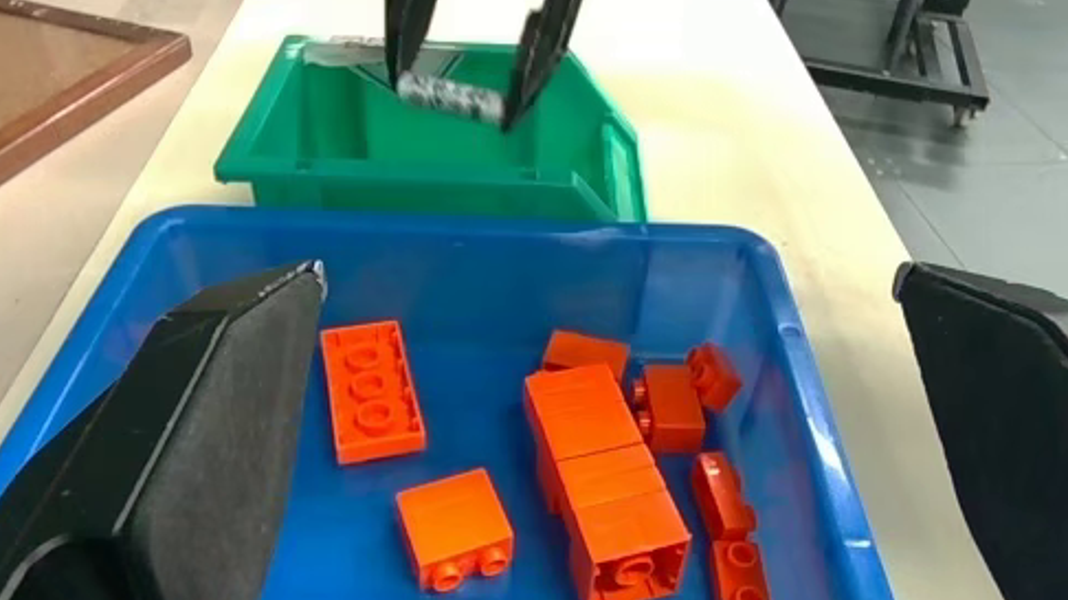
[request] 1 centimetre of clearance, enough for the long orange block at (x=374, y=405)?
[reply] nope
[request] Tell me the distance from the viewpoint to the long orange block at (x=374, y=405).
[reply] 0.299 metres
